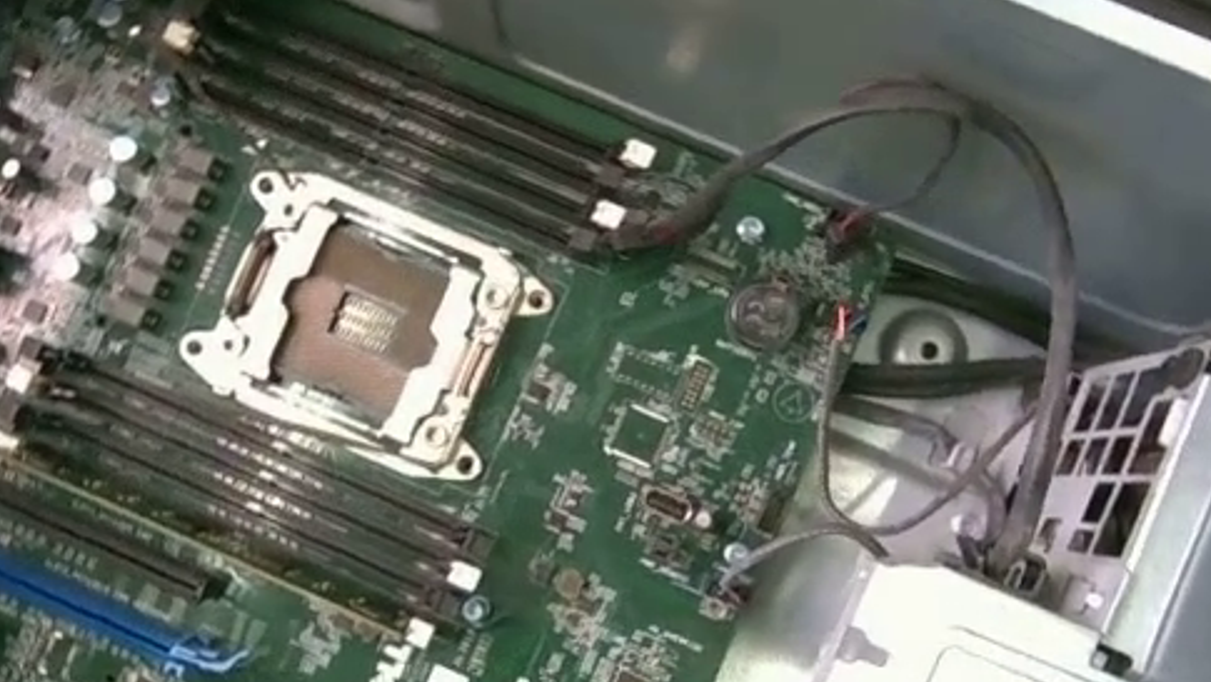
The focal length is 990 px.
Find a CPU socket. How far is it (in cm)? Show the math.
Pixel: (365, 318)
Opposite edges: (238, 270), (486, 377)
Size in the image = √((486 - 238)² + (377 - 270)²) = 270 px
Physical size ≈ 8.5 cm
Depth = focal length × physical size / size in the image = 990 × 8.5 / 270 = 31.2 cm
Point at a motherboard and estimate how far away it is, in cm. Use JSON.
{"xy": [288, 463], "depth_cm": 30.6}
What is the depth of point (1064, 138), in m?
0.214
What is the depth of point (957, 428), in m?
0.320
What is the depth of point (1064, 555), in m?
0.253
